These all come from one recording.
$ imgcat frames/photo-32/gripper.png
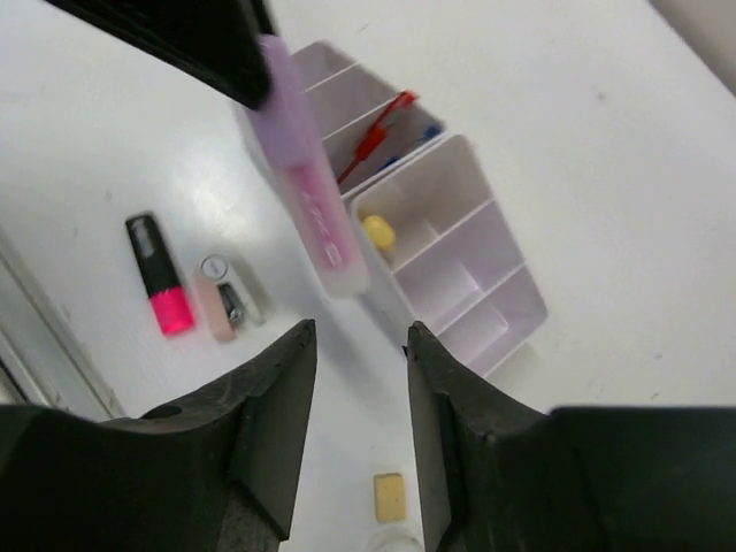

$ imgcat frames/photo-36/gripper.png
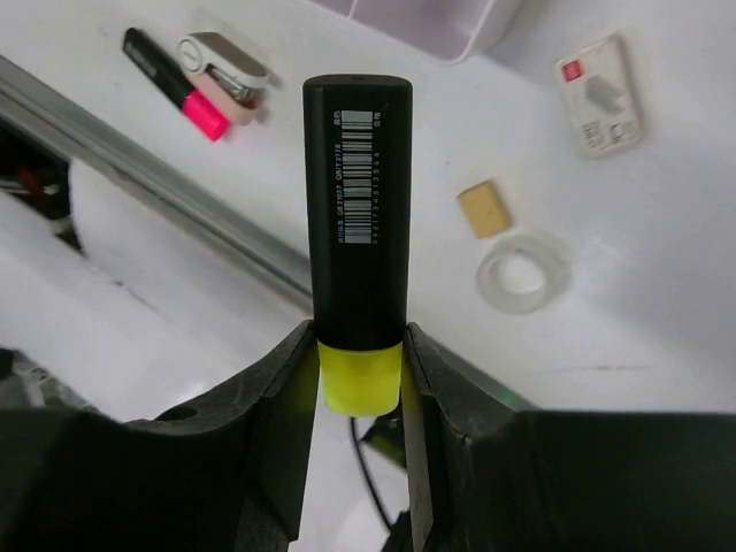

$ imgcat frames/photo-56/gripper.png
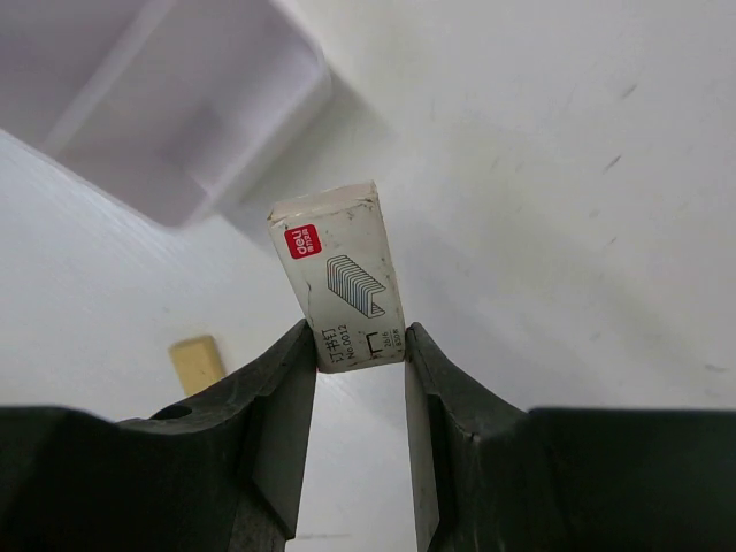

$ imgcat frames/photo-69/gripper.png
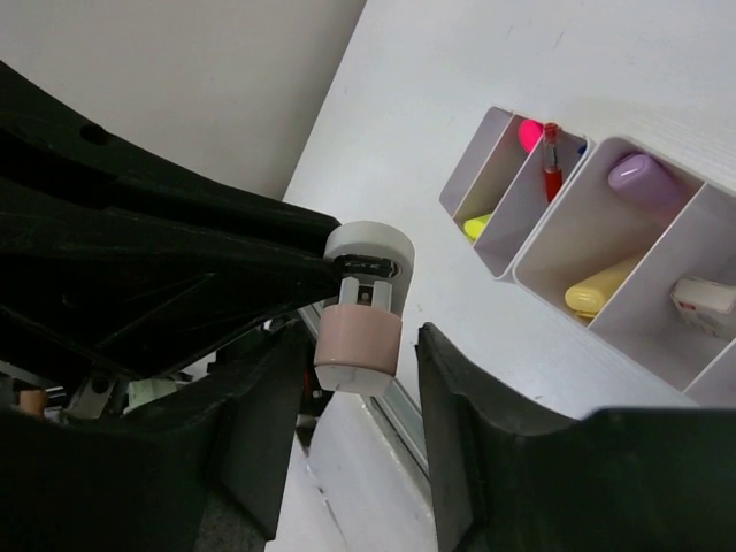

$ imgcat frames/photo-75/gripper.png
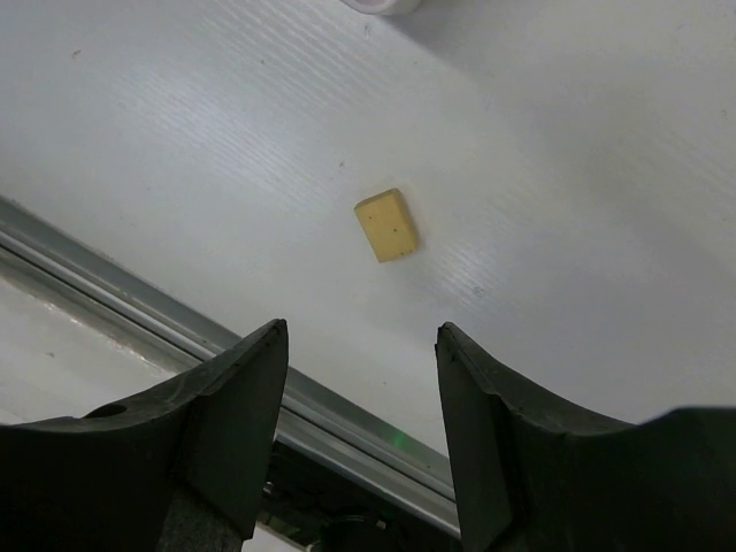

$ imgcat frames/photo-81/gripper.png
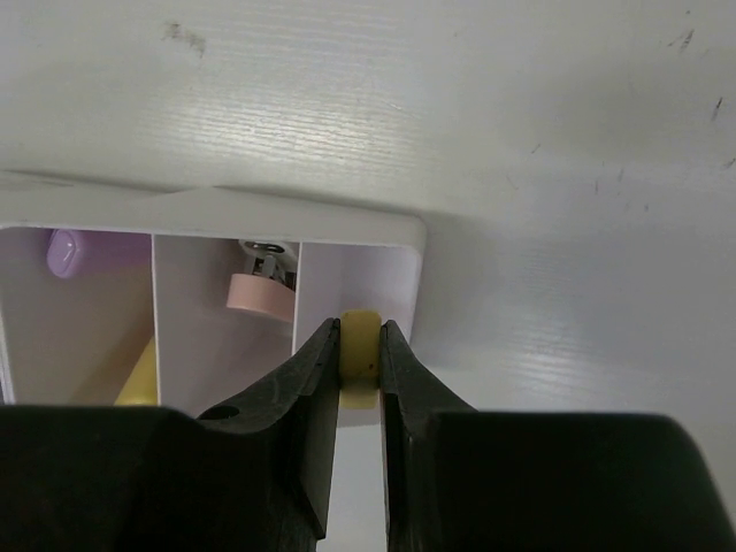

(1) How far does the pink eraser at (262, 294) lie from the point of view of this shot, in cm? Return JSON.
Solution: {"result_cm": 20.0}
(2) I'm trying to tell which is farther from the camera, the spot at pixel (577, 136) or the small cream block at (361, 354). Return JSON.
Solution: {"result": "spot at pixel (577, 136)"}
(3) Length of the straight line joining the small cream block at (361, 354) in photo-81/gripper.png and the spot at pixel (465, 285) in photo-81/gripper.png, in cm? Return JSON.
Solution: {"result_cm": 14.7}
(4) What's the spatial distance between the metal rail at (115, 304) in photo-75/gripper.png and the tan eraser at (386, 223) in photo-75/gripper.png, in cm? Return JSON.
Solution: {"result_cm": 20.3}
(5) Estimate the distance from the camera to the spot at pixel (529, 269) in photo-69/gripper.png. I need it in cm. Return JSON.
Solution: {"result_cm": 26.9}
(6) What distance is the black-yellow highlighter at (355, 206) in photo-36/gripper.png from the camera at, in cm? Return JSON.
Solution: {"result_cm": 10.8}
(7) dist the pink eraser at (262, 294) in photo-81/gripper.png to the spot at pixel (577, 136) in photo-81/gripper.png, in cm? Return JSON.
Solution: {"result_cm": 18.0}
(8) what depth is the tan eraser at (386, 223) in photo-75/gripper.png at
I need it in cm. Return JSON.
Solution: {"result_cm": 22.6}
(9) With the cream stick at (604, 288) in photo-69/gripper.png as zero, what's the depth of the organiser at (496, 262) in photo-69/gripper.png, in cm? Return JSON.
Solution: {"result_cm": 5.4}
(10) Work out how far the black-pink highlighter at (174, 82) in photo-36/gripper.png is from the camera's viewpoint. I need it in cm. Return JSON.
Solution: {"result_cm": 34.6}
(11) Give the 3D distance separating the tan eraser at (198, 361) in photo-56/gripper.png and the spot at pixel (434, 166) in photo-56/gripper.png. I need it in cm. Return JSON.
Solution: {"result_cm": 17.4}
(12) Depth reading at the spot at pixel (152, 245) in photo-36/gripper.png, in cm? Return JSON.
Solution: {"result_cm": 47.5}
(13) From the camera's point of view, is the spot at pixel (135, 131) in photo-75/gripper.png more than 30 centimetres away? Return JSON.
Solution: {"result": false}
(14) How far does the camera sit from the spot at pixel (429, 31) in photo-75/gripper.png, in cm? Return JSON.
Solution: {"result_cm": 19.4}
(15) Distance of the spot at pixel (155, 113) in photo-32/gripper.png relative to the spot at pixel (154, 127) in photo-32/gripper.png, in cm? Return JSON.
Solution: {"result_cm": 1.4}
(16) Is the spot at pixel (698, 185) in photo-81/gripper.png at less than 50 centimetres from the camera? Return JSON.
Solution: {"result": true}
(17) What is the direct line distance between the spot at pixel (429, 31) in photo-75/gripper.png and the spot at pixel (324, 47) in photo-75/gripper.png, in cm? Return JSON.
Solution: {"result_cm": 4.8}
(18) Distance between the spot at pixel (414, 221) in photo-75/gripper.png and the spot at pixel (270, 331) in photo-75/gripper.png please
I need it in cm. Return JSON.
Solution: {"result_cm": 12.4}
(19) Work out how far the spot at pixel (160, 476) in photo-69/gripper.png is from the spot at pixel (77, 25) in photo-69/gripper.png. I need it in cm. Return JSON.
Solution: {"result_cm": 72.3}
